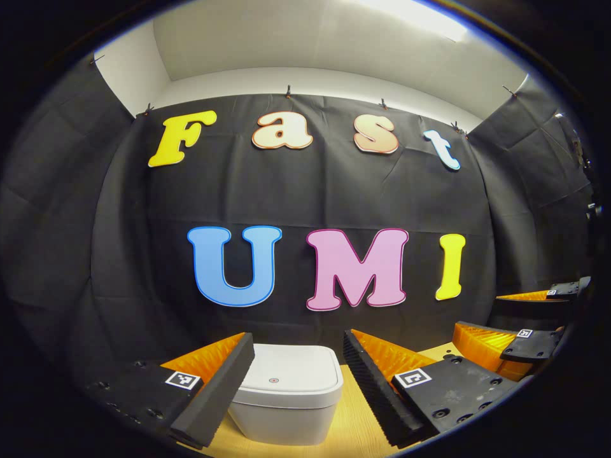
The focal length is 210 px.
the depth at the surface at (134, 293)? (Unit: inches)
Approximately 22.2 inches
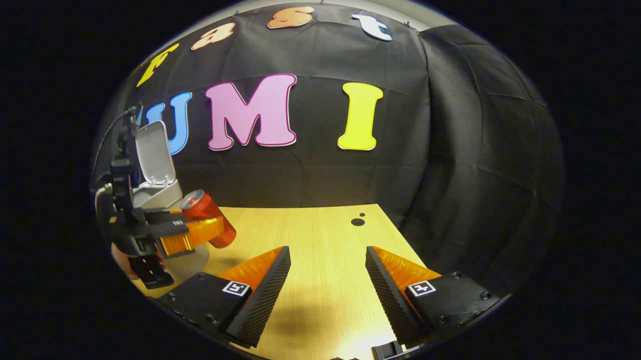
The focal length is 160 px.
the depth at the surface at (297, 280)? (Unit: inches)
Approximately 13.3 inches
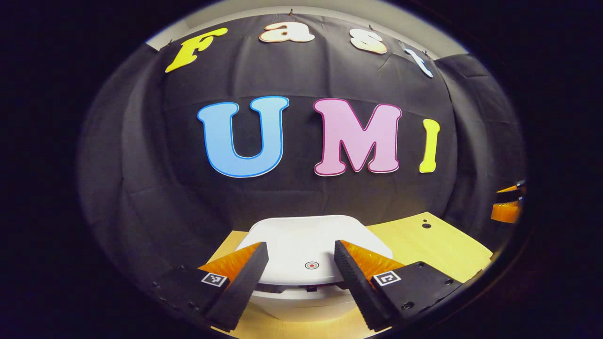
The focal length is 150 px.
the depth at the surface at (260, 219)? (Unit: inches)
Approximately 24.0 inches
